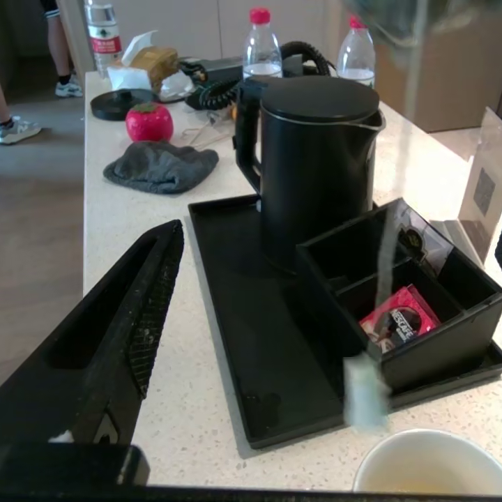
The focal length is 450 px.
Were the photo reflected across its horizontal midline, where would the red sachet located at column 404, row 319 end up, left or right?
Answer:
right
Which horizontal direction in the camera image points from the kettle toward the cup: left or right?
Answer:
right
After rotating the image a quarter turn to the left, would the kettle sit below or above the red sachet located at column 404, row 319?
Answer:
below
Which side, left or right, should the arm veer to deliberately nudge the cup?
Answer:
right
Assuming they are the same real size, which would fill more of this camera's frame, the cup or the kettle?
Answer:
the cup
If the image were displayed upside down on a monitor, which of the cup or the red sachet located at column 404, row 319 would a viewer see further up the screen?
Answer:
the cup
